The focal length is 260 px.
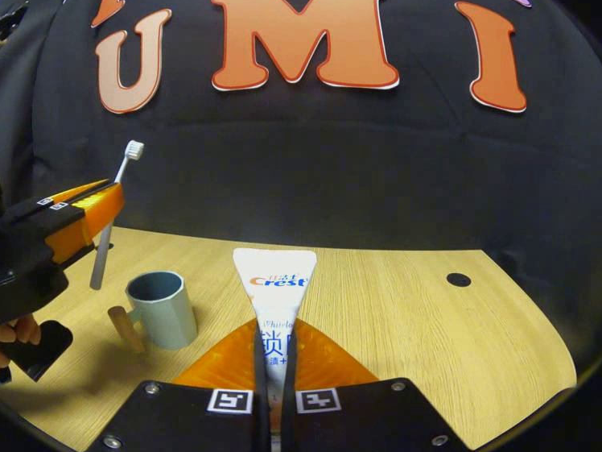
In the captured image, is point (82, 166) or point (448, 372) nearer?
point (448, 372)

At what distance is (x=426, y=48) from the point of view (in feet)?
1.084

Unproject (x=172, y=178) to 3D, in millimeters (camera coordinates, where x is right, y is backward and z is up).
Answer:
(-311, -562, 129)

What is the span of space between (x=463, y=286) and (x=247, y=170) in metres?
0.517

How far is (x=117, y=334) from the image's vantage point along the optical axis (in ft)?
0.936

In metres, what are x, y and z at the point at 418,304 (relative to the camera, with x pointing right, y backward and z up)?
(0.199, -0.385, -0.150)

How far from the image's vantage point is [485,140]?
0.402 meters

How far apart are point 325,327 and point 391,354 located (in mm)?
109

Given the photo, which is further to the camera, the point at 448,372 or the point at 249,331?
the point at 448,372

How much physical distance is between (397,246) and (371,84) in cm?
39.3

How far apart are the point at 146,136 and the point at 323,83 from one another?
0.444m

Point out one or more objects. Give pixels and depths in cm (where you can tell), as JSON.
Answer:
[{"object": "wooden desktop", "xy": [414, 332], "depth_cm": 32.2}, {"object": "toothbrush", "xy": [101, 263]}, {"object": "grey-blue cup", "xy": [163, 310], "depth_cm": 25.1}, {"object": "white toothpaste tube", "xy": [274, 288]}, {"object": "brown stub", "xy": [125, 328], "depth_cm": 23.3}]

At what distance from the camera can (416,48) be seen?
335 millimetres

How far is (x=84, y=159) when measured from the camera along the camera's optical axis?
0.574 meters

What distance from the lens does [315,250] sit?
0.594 meters

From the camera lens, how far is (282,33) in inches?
14.03

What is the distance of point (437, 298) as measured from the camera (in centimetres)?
39.2
